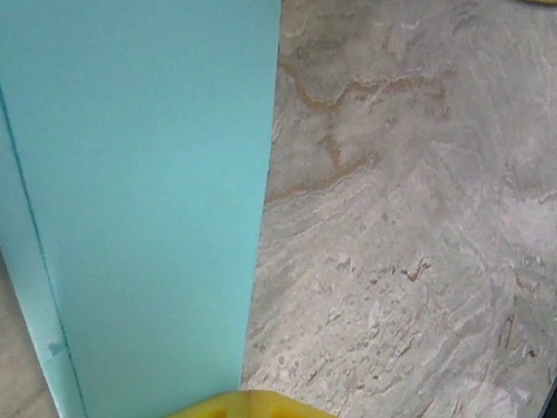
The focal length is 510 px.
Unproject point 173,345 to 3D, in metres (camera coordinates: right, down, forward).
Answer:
(-0.017, 0.022, 0.079)

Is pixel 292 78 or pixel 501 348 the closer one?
pixel 292 78

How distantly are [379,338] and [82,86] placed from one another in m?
0.099

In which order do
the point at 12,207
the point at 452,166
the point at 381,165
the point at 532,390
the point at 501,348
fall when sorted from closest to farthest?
the point at 12,207 → the point at 381,165 → the point at 452,166 → the point at 501,348 → the point at 532,390

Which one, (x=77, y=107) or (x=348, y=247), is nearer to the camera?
(x=77, y=107)

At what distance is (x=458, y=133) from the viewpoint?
156 millimetres

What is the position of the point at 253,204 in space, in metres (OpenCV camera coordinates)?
(-0.004, -0.001, 0.090)

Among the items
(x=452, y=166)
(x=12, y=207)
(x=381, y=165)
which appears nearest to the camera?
(x=12, y=207)

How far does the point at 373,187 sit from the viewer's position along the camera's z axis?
123mm

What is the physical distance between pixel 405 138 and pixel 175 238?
76 mm

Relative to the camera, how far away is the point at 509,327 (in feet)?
0.695

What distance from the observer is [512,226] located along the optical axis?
0.201 meters

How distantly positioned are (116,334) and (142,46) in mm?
41

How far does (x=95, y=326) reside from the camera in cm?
6.8

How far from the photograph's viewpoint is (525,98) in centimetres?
19.6

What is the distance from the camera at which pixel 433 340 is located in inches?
6.21

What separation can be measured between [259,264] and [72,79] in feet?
0.157

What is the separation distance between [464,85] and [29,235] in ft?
0.437

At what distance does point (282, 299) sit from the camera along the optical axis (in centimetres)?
10.2

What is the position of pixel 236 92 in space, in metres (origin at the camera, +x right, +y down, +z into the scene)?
(-0.007, -0.019, 0.084)

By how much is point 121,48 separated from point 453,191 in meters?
0.118

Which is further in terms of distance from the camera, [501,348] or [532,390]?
[532,390]

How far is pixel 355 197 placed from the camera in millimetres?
118
